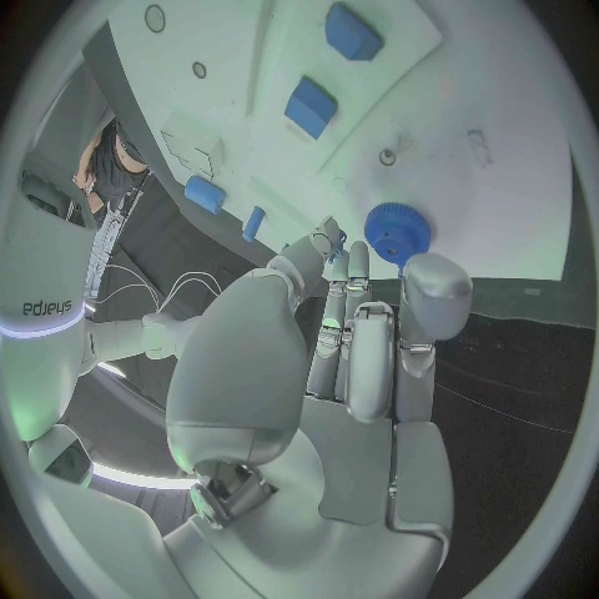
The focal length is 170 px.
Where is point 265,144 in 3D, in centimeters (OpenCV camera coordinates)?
(-3.1, -10.5, 11.6)

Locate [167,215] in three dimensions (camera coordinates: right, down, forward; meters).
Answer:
(-1.137, -0.574, 1.085)

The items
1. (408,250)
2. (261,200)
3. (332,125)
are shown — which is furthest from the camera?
(261,200)

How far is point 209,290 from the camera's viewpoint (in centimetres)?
116.3

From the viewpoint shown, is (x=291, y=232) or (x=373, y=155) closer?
(x=373, y=155)

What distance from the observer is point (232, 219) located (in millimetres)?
333

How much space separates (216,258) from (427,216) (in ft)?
4.431

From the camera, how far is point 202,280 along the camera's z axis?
1.147 metres

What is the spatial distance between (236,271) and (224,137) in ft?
3.795

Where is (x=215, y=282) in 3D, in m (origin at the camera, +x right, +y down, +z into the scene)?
(-0.633, -0.103, 1.124)

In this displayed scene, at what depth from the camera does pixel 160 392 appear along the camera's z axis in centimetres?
87.7

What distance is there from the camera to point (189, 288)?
1130 millimetres

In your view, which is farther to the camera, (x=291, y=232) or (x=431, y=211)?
(x=291, y=232)

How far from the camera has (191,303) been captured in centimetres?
112.9

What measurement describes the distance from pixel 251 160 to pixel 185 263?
130.9 cm

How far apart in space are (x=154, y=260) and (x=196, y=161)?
1383 millimetres

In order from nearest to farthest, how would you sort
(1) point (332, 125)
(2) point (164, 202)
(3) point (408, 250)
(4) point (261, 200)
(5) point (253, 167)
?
(1) point (332, 125) → (3) point (408, 250) → (5) point (253, 167) → (4) point (261, 200) → (2) point (164, 202)

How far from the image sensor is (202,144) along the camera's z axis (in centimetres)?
12.1

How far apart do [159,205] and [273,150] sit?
1.605 m

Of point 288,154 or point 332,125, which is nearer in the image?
point 332,125

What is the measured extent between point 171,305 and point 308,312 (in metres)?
1.100

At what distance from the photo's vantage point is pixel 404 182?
91 mm

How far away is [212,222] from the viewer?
1.478ft
